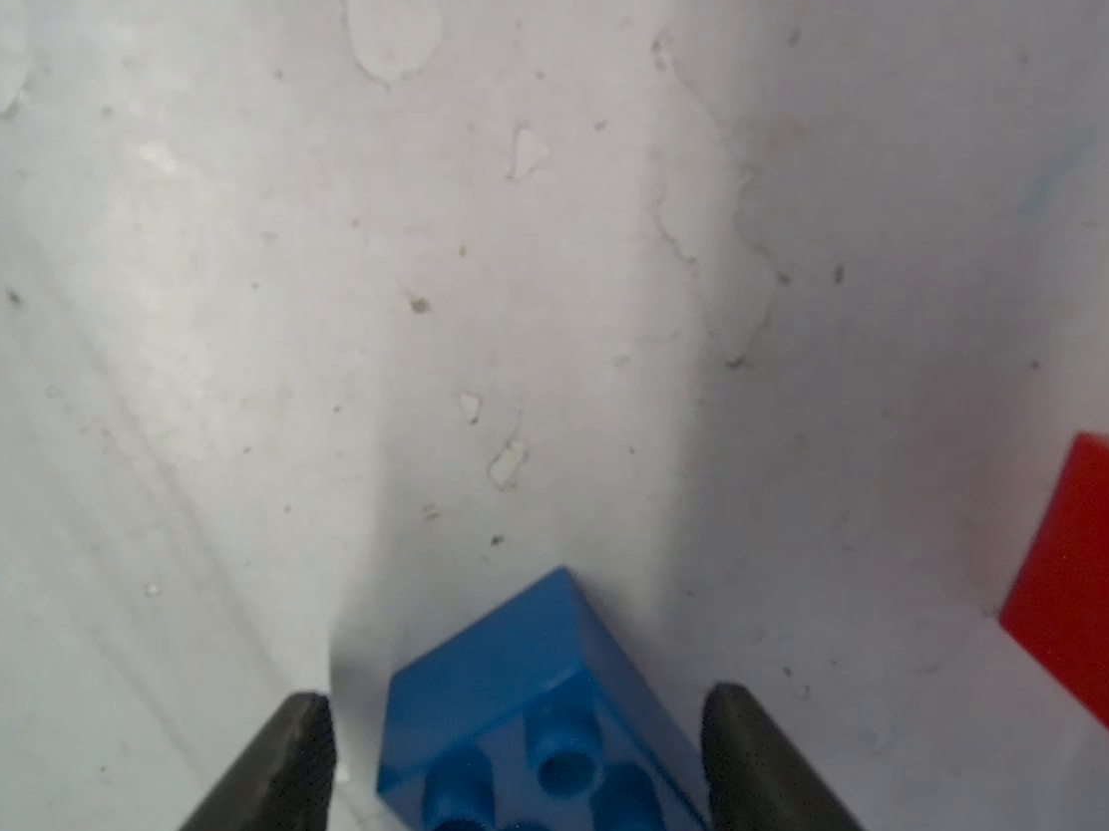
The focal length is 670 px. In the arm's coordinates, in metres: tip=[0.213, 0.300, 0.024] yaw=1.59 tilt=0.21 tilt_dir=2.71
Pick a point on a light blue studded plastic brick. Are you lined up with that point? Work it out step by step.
Light blue studded plastic brick: pixel (539, 775)
Spot straight below the gripper: (515, 730)
Error right in the picture ≈ 0.002 m
Error up in the picture ≈ 0.005 m (measured in the arm's xy plane; from this camera angle, the point appears below the landing spot)
Picture right, in the arm's axes = (cos(yaw), sin(yaw)) = (cos(1.59), sin(1.59)) = (-0.019, 1.000)
Picture up, in the arm's axes = (-sin(yaw), cos(yaw)) = (-1.000, -0.019)
Move = error right * picture right + error up * picture up = 0.002 * (-0.019, 1.000) + 0.005 * (-1.000, -0.019) = (-0.005, 0.002) m
Goal = tip + move = (0.213, 0.300) + (-0.005, 0.002) = (0.208, 0.302) m
Length of the move = sqrt((-0.005)^2 + 0.002^2) = 0.005 m
Lined up (within 0.02 m)? 0.005 < 0.02, so yes
